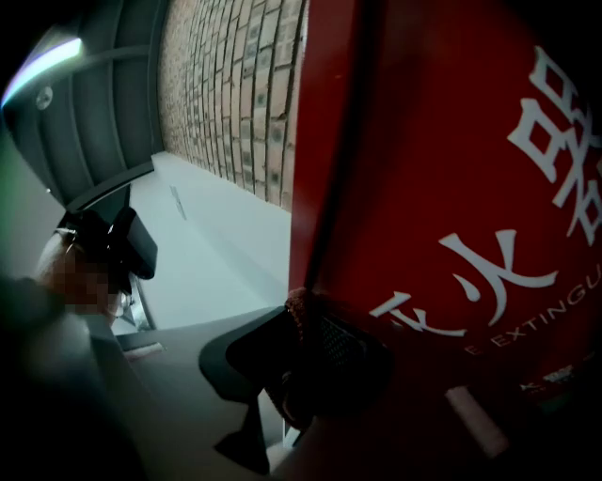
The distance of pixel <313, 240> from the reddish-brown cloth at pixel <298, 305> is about two inches.
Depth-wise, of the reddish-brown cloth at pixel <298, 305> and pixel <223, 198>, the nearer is the reddish-brown cloth at pixel <298, 305>.
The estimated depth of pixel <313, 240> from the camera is three inches.
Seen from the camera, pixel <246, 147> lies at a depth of fifteen inches.
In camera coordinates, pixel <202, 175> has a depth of twenty-three inches.
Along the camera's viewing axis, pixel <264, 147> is thirteen inches out.
